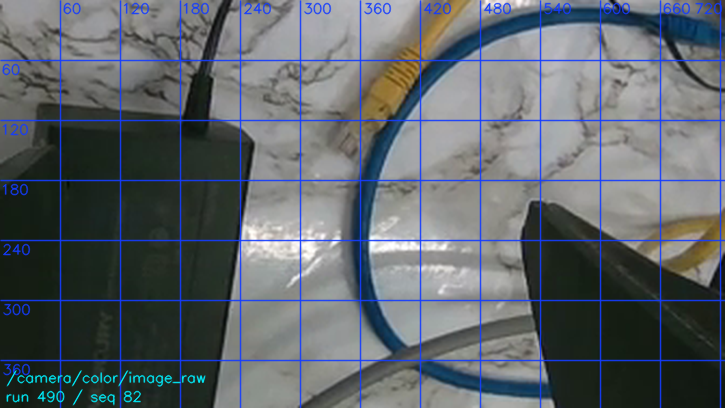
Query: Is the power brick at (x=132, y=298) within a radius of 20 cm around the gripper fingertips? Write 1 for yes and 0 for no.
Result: 1
